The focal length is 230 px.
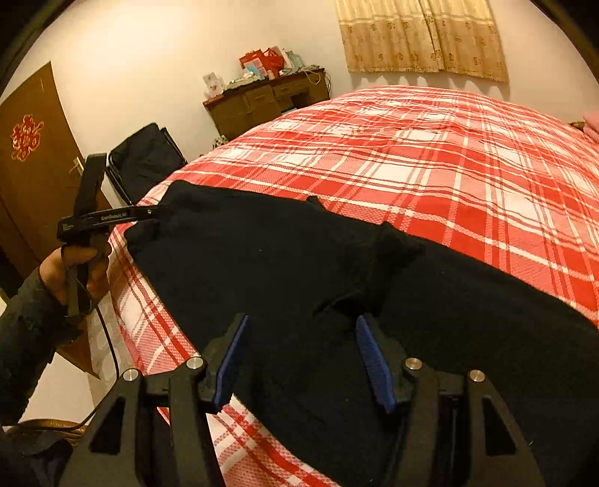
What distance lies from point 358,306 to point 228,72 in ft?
8.401

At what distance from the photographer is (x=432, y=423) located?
47mm

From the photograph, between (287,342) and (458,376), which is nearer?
(458,376)

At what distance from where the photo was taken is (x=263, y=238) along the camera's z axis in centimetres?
20.5

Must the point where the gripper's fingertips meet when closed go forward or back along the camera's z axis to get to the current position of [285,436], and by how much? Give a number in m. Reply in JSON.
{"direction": "back", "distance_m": 0.025}

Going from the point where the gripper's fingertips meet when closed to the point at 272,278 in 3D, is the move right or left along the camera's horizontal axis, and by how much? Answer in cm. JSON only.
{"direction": "left", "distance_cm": 2.4}

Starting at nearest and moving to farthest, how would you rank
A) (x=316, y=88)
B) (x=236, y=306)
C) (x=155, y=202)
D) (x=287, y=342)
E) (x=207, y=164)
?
(x=287, y=342) < (x=236, y=306) < (x=155, y=202) < (x=207, y=164) < (x=316, y=88)

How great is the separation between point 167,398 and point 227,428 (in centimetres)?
9.0

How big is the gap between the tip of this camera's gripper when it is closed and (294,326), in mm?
18

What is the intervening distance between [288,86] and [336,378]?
7.425 feet

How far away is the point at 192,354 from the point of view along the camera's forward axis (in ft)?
0.547

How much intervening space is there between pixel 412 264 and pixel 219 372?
0.394 ft

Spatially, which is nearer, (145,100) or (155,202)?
(155,202)

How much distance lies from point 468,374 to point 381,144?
1.155ft

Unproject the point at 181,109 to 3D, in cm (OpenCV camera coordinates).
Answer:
(-108.7, -134.0, 154.2)

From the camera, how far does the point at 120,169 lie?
4.184 feet

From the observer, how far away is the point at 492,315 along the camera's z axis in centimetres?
10.0

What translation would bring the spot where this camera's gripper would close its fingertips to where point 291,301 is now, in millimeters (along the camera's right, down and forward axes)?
(-8, -7, 27)

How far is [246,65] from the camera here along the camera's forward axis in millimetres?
1666

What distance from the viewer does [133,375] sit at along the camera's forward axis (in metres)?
0.060

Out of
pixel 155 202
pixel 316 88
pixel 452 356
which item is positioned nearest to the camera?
pixel 452 356

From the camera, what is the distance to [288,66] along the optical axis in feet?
6.054

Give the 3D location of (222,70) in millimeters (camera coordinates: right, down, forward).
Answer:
(-789, -1871, 1623)

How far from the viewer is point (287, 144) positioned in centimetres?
41.4

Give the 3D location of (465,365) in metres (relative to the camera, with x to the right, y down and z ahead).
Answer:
(0.090, 0.059, 0.092)

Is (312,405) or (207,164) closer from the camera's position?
(312,405)

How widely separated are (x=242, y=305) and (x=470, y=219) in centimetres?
21.0
